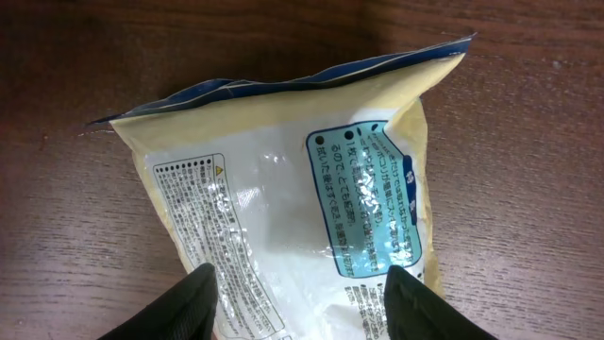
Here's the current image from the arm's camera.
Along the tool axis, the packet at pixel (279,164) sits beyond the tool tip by 1 inch.
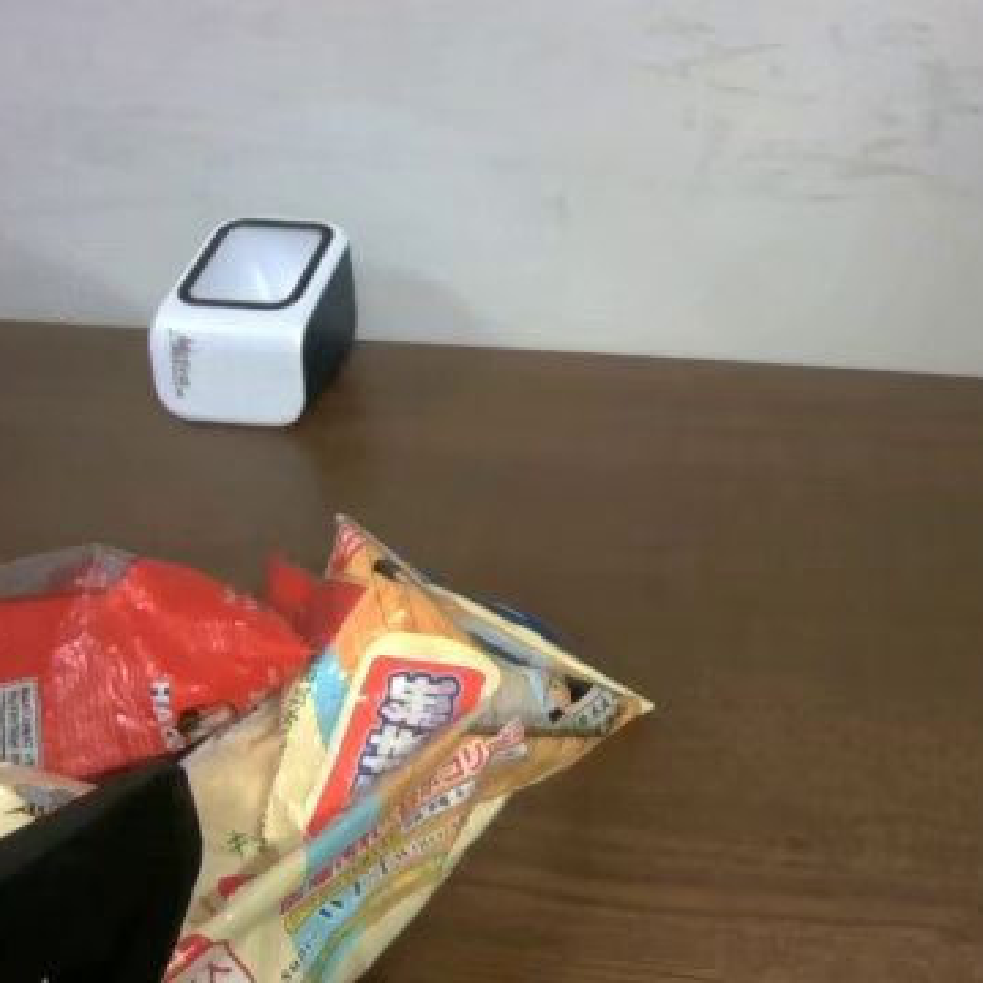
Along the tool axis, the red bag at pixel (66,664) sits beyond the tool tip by 6 inches.
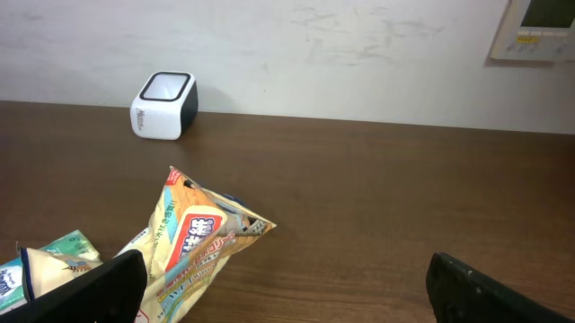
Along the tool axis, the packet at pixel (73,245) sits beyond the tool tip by 5 inches.
